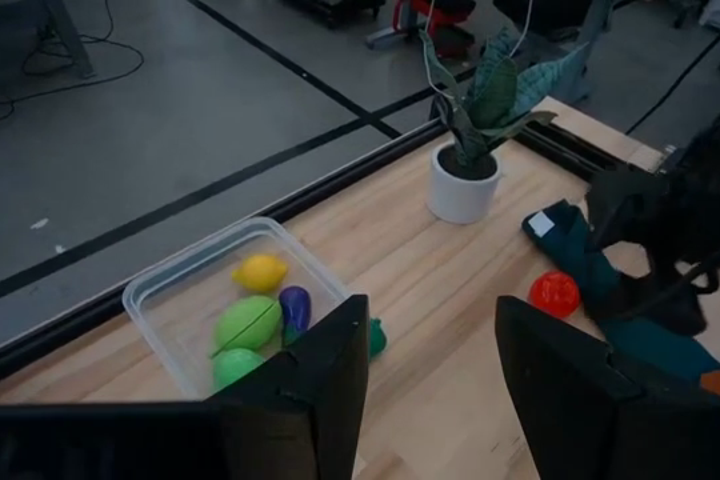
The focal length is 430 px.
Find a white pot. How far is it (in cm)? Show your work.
Location: (462, 198)
Opposite edges: (431, 176), (492, 196)
Size in the image = √((492 - 431)² + (196 - 176)²) = 64 px
Actual size ≈ 8.6 cm
Distance from the camera = focal length · actual size / size in the image = 430 · 8.6 / 64 = 57.8 cm
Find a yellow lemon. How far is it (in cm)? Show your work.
Location: (260, 274)
Opposite edges: (242, 261), (279, 283)
Size in the image = √((279 - 242)² + (283 - 261)²) = 43 px
Actual size ≈ 4.7 cm
Distance from the camera = focal length · actual size / size in the image = 430 · 4.7 / 43 = 47.0 cm
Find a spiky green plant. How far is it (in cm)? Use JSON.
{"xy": [486, 114], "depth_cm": 50.6}
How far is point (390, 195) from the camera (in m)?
0.64
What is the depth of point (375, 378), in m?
0.45
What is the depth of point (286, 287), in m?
0.51
